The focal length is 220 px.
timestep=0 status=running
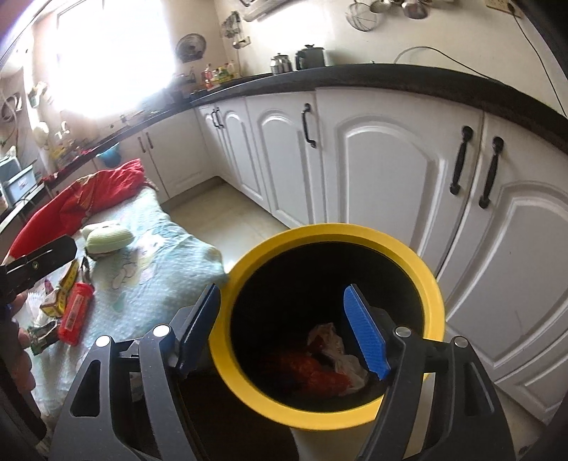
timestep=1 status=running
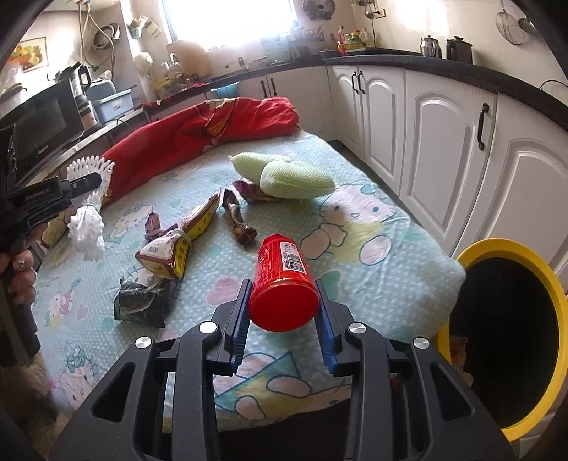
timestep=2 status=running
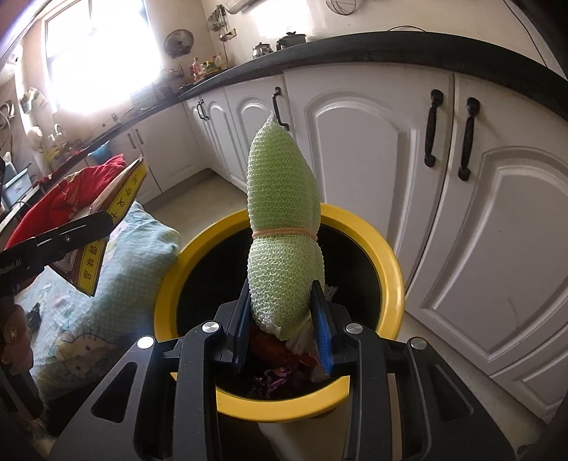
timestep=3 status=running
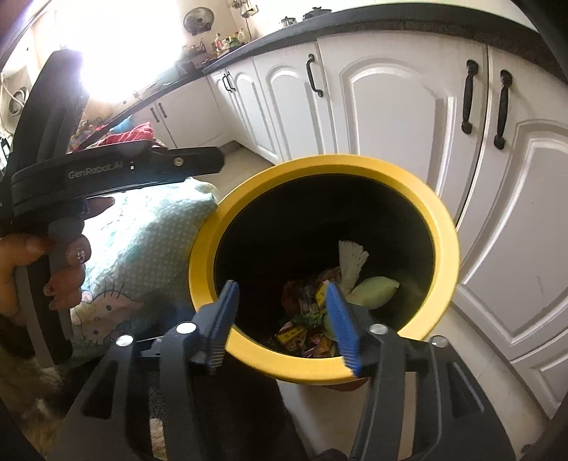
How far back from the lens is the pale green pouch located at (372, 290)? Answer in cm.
29.1 centimeters
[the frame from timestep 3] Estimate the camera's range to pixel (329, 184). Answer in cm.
29.5 centimeters
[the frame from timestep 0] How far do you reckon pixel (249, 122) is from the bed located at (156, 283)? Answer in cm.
76.4 centimeters
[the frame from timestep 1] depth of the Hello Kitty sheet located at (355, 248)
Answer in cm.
18.6 centimeters
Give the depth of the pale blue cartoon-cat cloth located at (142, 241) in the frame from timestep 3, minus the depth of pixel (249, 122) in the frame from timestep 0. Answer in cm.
-60.1 centimeters
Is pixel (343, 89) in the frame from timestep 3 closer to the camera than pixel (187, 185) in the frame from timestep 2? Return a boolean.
true
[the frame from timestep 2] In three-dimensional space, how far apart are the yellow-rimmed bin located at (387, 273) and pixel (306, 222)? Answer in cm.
12.3 centimeters
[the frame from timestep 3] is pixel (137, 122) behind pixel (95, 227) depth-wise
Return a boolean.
true
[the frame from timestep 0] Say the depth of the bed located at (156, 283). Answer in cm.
21.8 centimeters
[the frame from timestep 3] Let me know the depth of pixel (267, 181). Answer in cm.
28.7 centimeters
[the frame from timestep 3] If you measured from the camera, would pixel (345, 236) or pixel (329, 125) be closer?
pixel (345, 236)
